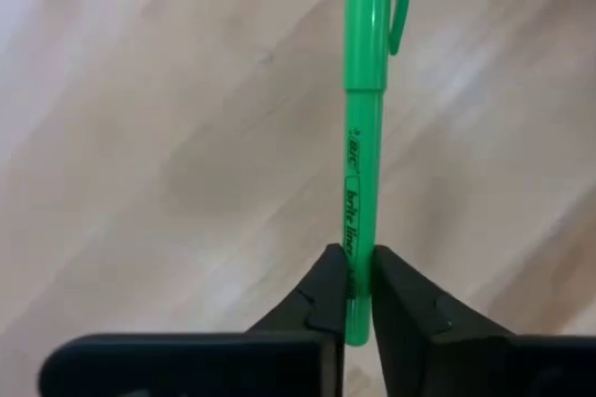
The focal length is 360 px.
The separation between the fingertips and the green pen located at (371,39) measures 0.063 m.
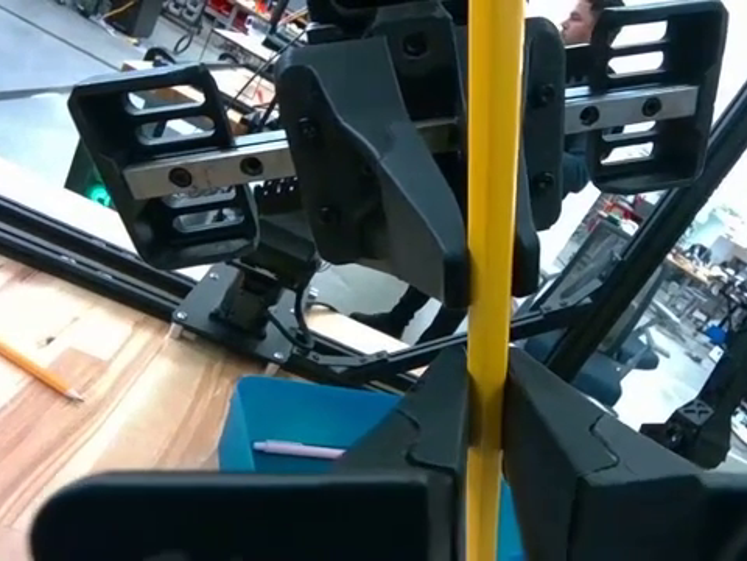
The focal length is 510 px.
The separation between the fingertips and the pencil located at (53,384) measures 0.442 m.
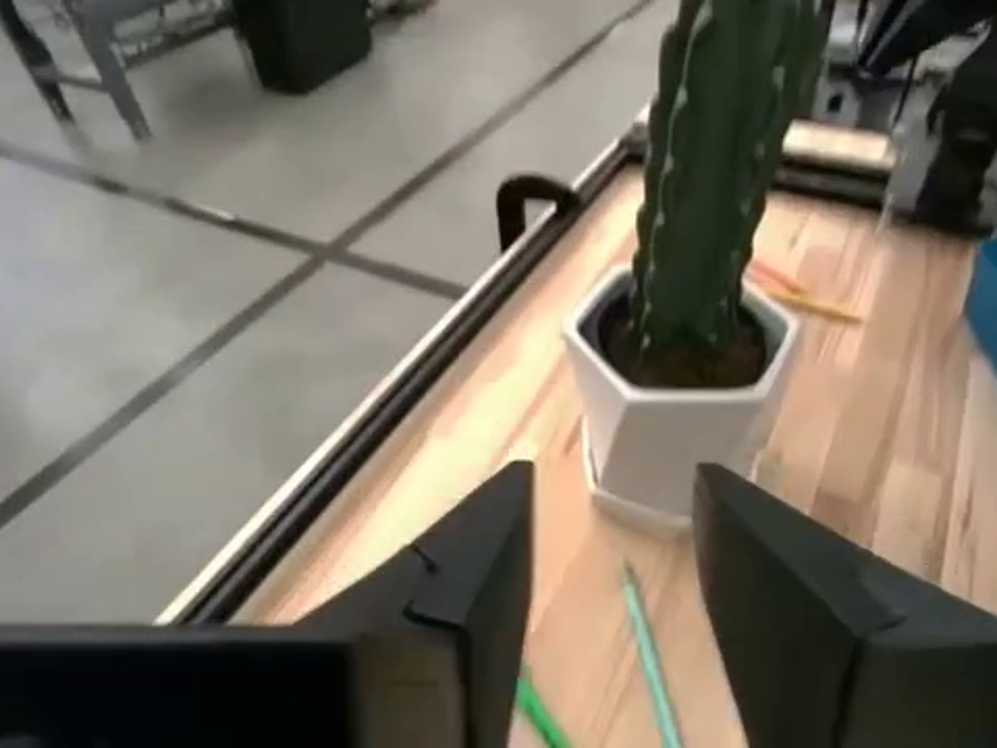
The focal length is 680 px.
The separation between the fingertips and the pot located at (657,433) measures 0.284 m.
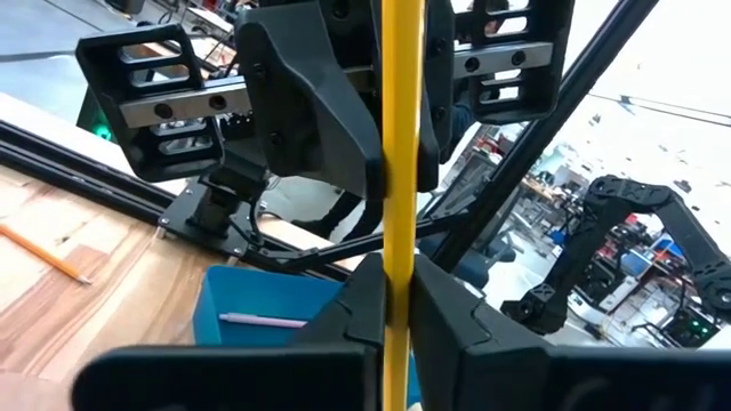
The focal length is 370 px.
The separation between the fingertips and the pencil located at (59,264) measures 0.450 m.
